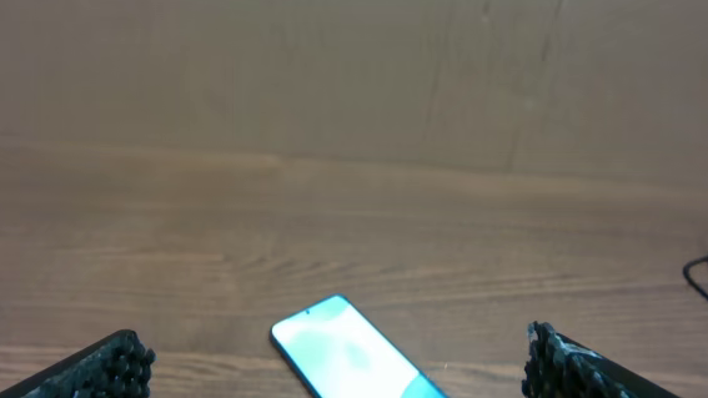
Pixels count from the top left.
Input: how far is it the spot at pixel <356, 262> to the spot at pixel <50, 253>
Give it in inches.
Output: 11.8 inches
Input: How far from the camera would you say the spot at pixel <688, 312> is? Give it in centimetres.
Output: 40.7 centimetres
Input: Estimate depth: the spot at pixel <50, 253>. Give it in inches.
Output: 14.9 inches
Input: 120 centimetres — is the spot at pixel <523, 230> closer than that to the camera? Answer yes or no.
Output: yes
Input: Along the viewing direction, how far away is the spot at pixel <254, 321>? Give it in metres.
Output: 0.337 metres
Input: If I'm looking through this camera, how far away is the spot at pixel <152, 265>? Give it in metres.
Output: 0.381 metres
